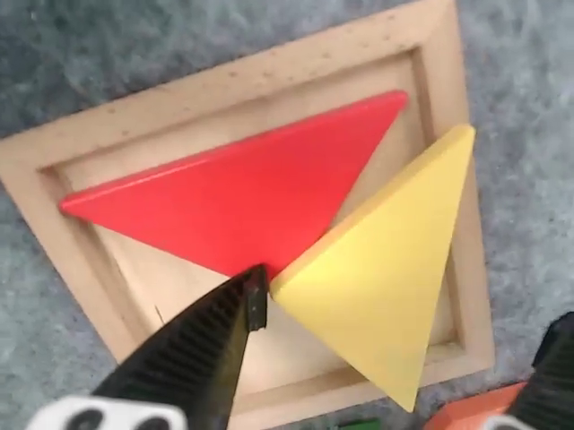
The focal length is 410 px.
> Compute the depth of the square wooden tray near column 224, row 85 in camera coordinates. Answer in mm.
Roughly 105 millimeters from the viewpoint.
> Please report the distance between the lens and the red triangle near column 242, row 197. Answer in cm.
Estimated at 12 centimeters.
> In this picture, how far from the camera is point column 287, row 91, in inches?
It's about 4 inches away.
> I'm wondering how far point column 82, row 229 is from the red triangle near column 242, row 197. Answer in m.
Roughly 0.05 meters in a straight line.
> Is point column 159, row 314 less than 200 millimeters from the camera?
yes
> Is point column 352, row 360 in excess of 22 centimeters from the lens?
no
